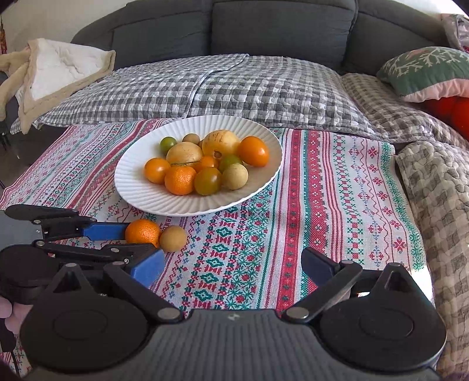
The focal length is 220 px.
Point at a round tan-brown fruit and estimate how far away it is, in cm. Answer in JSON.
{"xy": [173, 238], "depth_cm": 19.6}
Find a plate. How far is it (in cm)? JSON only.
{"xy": [150, 197], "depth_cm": 22.5}
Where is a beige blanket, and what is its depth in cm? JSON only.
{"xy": [67, 70], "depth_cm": 79.9}
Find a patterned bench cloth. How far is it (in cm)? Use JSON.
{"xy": [336, 197], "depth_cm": 24.1}
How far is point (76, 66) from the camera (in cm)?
81.6
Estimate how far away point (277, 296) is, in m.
0.165
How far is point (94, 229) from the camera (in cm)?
17.4
